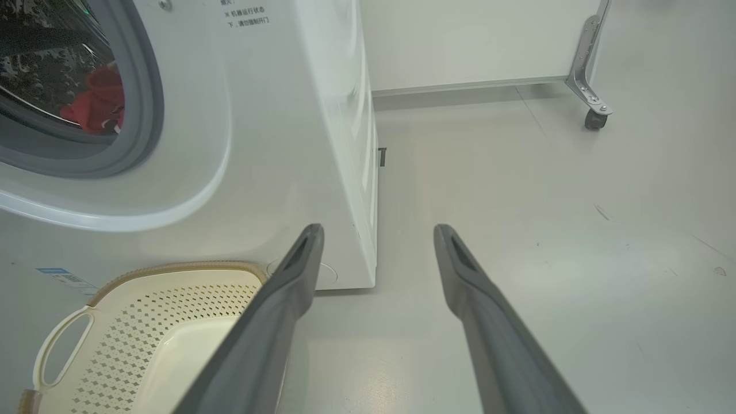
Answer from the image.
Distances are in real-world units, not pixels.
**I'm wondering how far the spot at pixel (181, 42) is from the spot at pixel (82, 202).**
277mm

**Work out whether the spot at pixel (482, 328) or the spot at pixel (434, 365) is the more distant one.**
The spot at pixel (434, 365)

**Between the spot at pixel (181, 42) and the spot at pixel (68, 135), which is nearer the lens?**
The spot at pixel (181, 42)

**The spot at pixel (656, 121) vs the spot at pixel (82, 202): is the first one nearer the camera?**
No

